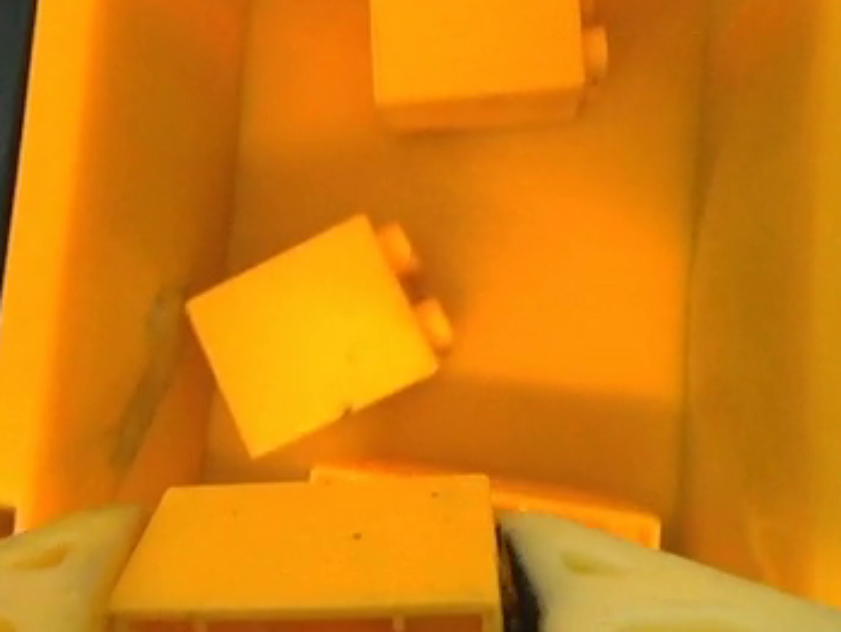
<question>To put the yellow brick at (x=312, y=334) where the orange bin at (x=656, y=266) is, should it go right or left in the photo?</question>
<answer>Right</answer>
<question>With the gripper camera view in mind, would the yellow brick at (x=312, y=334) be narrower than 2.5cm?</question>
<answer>No</answer>
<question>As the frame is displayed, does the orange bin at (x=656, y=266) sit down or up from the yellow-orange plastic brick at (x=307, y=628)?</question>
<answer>Up</answer>
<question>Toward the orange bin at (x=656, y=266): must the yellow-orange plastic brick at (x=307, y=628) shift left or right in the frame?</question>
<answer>Right</answer>
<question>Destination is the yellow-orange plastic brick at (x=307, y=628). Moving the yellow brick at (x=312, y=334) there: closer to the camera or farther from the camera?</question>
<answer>Closer</answer>
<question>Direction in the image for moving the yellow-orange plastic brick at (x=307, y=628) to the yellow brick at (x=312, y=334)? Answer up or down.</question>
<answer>Up</answer>
